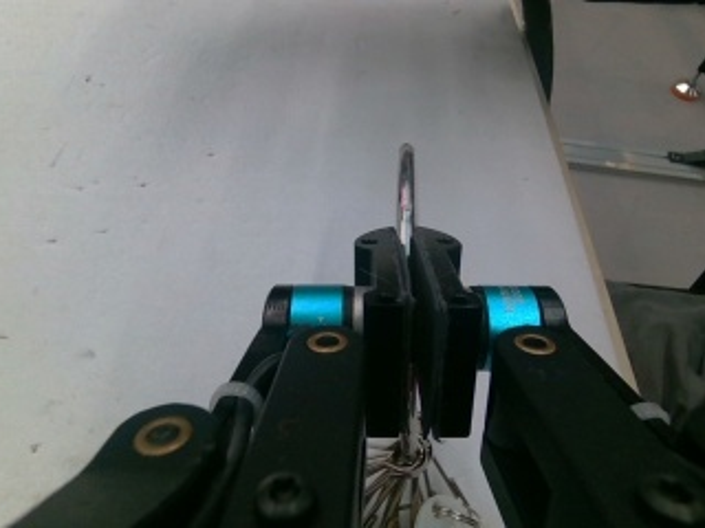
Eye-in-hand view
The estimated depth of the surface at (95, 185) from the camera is 0.210 meters.
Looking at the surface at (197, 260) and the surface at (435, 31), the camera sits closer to the surface at (197, 260).
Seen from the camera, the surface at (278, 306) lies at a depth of 0.088 meters.
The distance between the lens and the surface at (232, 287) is 0.186 meters.
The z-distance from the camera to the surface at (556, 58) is 1.411 meters.
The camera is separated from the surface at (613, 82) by 1.359 meters.
